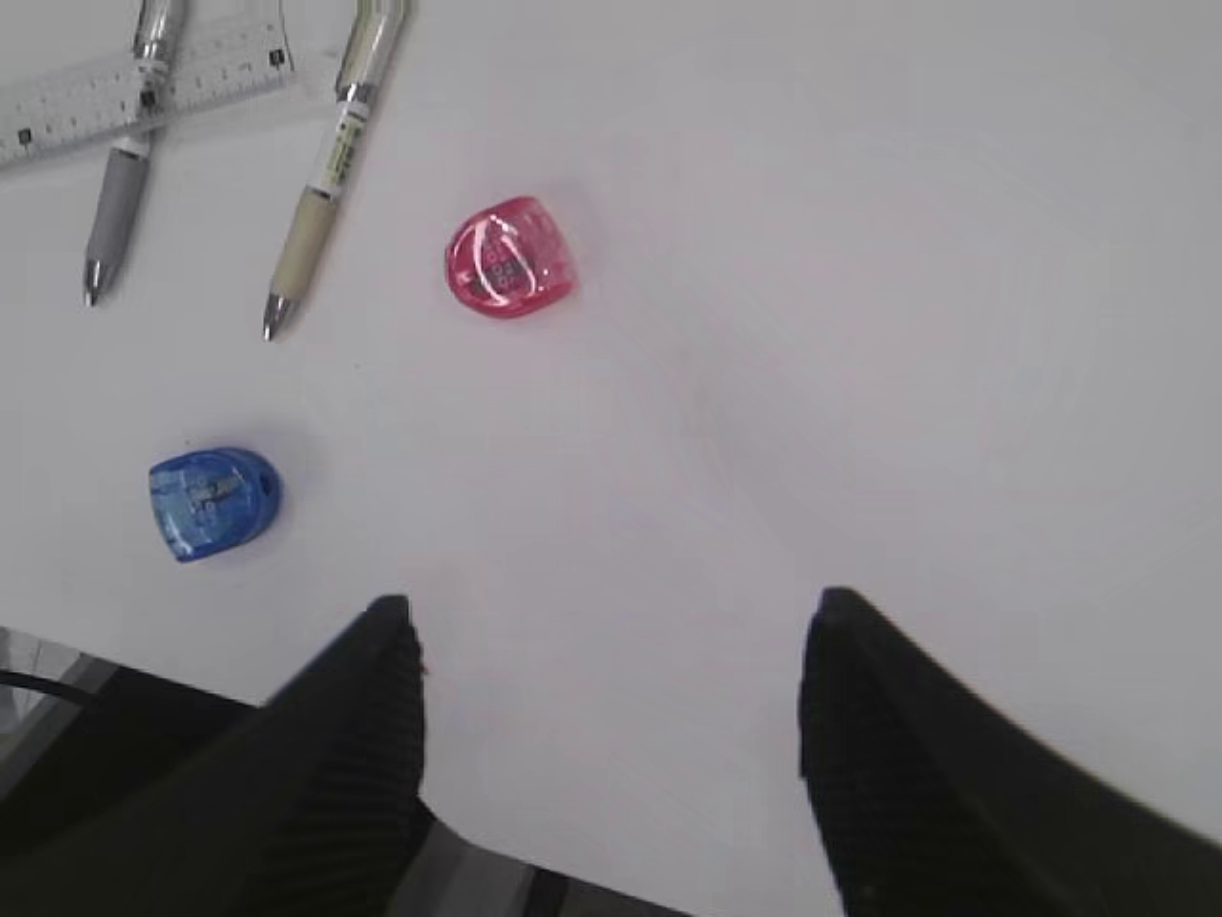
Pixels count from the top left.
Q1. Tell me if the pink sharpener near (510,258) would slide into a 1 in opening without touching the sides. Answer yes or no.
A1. No.

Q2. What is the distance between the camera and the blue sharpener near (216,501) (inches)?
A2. Around 12.8 in.

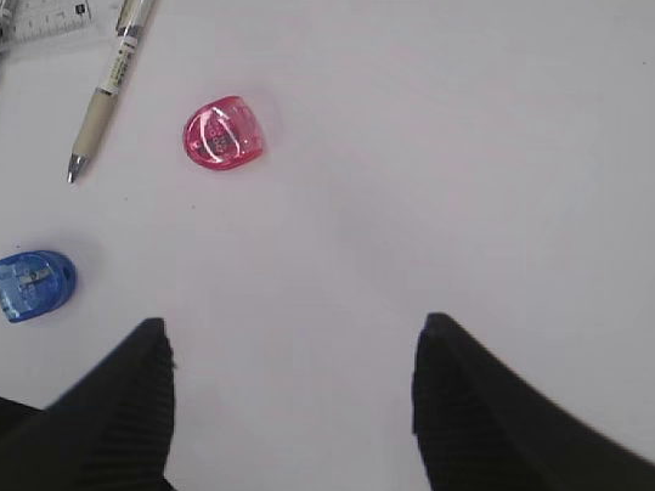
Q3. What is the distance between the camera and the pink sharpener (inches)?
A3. Around 12.7 in.

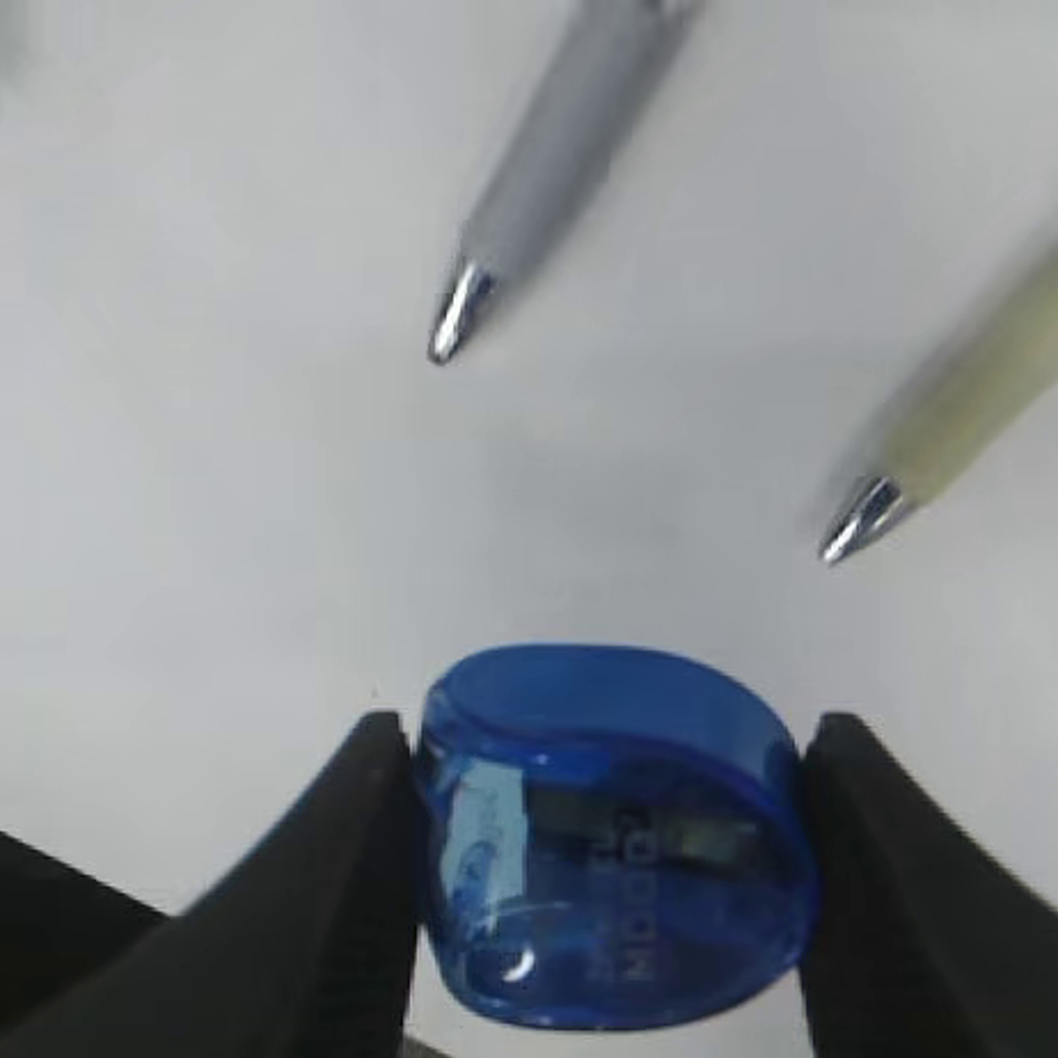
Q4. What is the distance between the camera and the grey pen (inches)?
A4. Around 5.9 in.

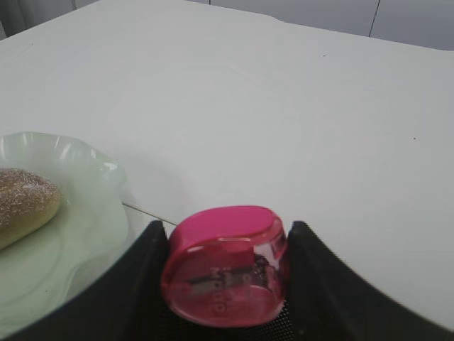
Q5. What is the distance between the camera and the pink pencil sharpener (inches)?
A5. Around 4.0 in.

